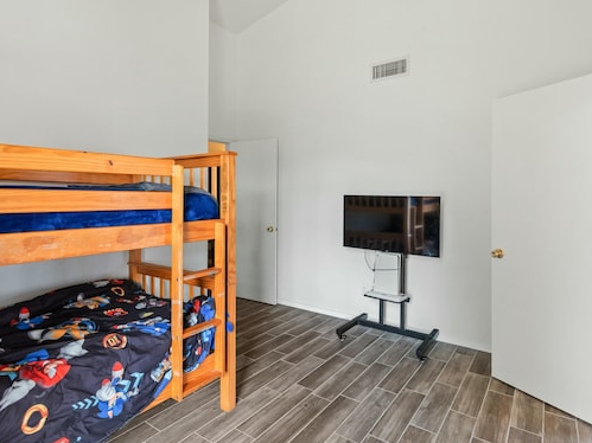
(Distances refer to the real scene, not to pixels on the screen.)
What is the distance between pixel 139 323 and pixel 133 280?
1.05 meters

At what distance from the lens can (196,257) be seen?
3556 millimetres

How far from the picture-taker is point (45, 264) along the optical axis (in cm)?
247

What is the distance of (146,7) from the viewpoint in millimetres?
3051

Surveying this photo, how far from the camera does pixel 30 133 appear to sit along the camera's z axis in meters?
2.37

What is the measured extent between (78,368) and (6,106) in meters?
1.92

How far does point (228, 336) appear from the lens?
2120 mm

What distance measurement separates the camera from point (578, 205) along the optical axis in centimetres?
218

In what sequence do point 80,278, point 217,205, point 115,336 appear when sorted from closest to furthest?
point 115,336 → point 217,205 → point 80,278

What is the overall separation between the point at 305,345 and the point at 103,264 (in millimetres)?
1892

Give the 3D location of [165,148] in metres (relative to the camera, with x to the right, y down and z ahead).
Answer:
(-1.28, -0.72, 3.29)

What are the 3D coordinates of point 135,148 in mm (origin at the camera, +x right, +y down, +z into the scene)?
(-1460, -665, 3048)

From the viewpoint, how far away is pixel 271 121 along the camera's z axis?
436 cm

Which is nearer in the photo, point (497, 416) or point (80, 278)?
point (497, 416)

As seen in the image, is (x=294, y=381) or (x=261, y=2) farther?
(x=261, y=2)

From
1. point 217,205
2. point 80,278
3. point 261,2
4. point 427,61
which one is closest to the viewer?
point 217,205

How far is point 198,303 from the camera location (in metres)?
2.13

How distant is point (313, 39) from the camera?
394cm

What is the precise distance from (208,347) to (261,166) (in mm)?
2753

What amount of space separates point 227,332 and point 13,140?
6.53 feet

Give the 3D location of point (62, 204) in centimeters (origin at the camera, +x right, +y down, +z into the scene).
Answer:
(-96, -7, 136)

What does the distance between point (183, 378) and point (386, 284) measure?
2.24 m

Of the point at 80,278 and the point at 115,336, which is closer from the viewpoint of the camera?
the point at 115,336
